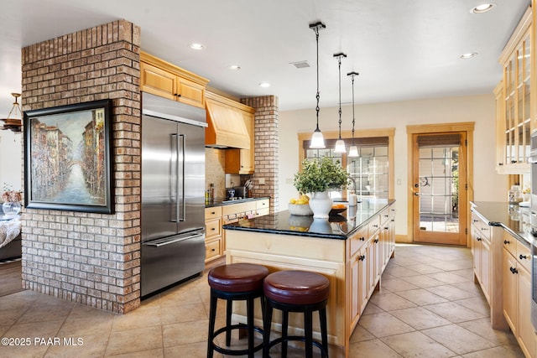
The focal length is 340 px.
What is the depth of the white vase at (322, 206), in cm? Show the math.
Endpoints: (320, 191), (320, 219)
Physical size ≈ 22.5 cm
Size in the image = 219 − 191 = 28 px
Depth = focal length × physical size / size in the image = 340 × 22.5 / 28 = 273.2 cm
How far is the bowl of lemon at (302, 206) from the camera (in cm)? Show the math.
Endpoints: (288, 209), (311, 209)
Physical size ≈ 21.0 cm
Size in the image = 311 − 288 = 23 px
Depth = focal length × physical size / size in the image = 340 × 21.0 / 23 = 310.4 cm
